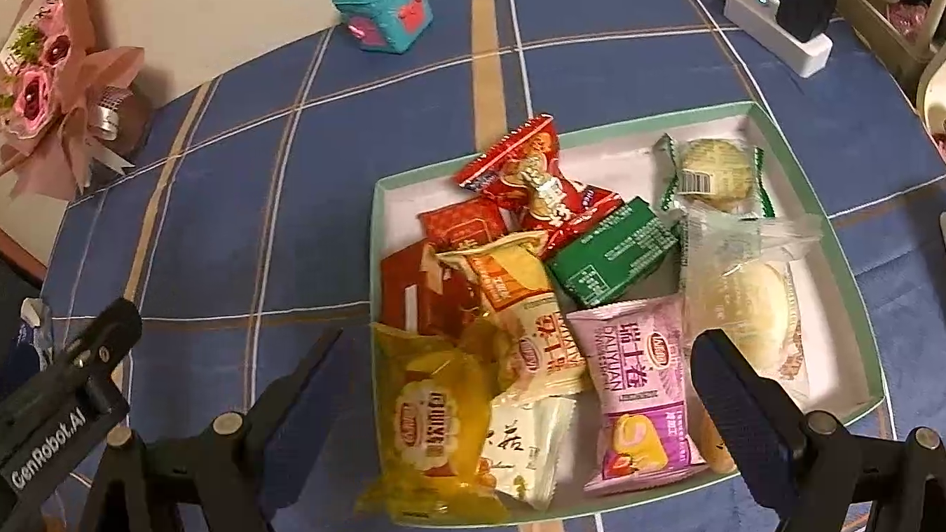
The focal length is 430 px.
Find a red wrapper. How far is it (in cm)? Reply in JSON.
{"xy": [516, 173], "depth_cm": 26.0}
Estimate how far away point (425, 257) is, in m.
0.252
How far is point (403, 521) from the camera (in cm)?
17.8
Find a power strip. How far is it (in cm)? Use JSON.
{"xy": [750, 5], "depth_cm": 34.3}
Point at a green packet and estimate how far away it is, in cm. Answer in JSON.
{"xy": [629, 242], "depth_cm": 24.5}
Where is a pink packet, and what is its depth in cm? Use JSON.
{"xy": [629, 344], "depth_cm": 20.3}
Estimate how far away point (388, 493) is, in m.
0.169
